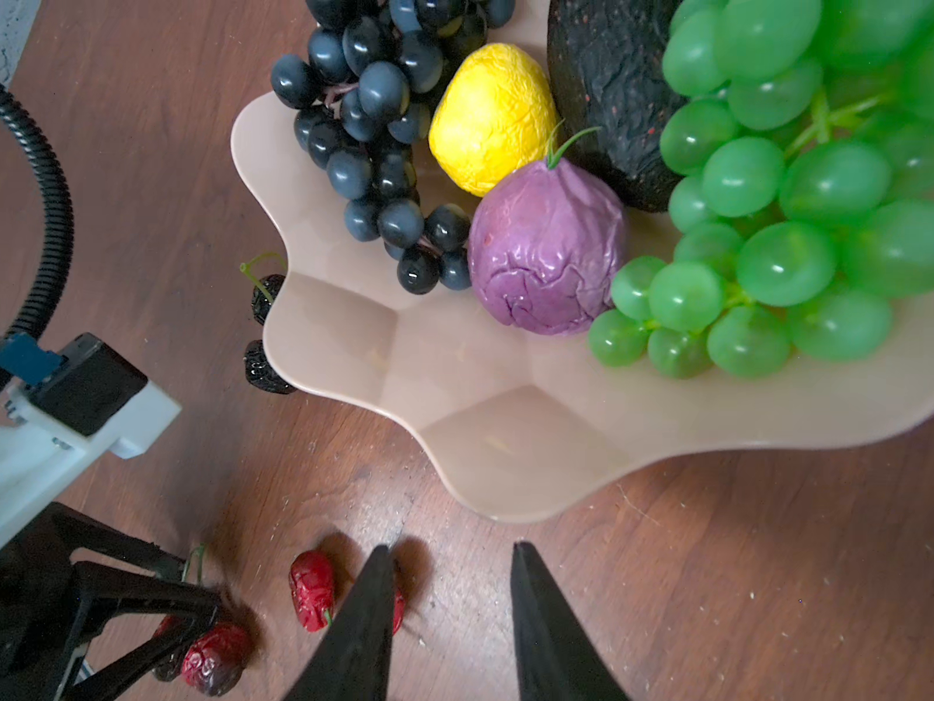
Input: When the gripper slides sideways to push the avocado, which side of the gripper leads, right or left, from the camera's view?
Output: Right
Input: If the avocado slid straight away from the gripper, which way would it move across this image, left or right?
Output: Right
